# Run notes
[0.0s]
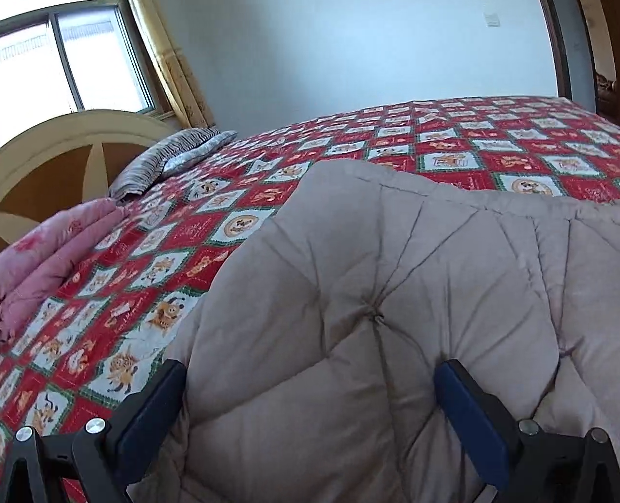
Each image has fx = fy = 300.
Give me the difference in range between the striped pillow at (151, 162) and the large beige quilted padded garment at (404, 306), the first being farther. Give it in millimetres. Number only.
952
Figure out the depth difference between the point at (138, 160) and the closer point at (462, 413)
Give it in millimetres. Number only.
991
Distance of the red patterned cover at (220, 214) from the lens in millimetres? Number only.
467
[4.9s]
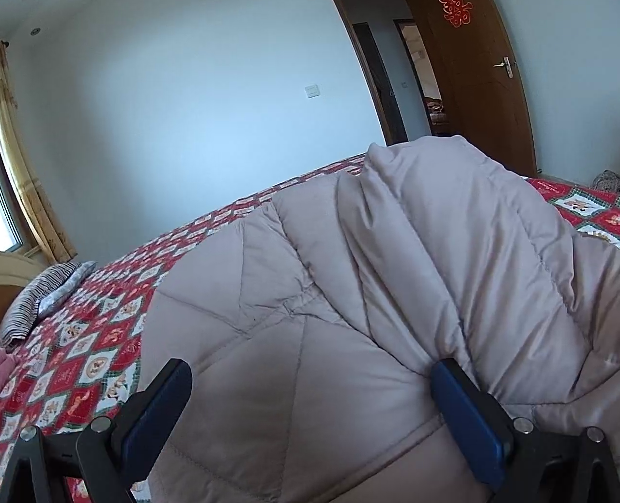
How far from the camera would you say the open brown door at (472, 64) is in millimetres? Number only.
1726
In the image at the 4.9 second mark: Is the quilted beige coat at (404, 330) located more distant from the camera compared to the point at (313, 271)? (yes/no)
no
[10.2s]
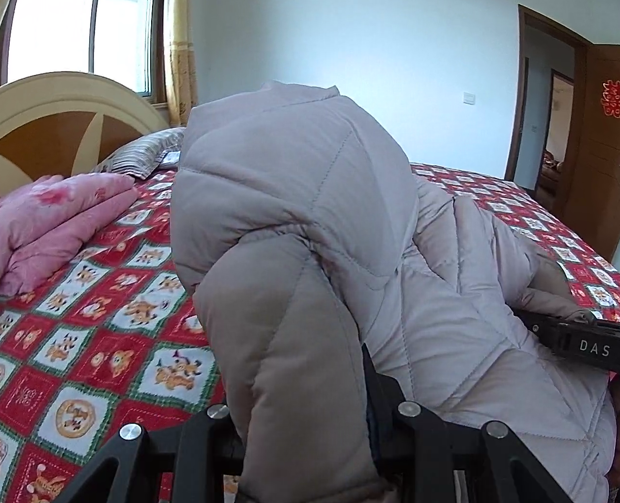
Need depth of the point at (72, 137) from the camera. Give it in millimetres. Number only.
887
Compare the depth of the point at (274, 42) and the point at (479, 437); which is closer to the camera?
point at (479, 437)
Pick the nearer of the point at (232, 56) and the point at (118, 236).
point at (118, 236)
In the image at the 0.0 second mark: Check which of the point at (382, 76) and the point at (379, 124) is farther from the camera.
point at (382, 76)
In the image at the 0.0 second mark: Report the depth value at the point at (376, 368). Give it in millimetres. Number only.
100
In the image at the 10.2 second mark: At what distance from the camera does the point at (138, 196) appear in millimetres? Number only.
806
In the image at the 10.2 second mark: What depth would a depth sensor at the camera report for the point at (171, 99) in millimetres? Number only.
1545
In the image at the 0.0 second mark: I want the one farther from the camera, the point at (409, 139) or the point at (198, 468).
point at (409, 139)
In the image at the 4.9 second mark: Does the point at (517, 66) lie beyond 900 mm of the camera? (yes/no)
yes
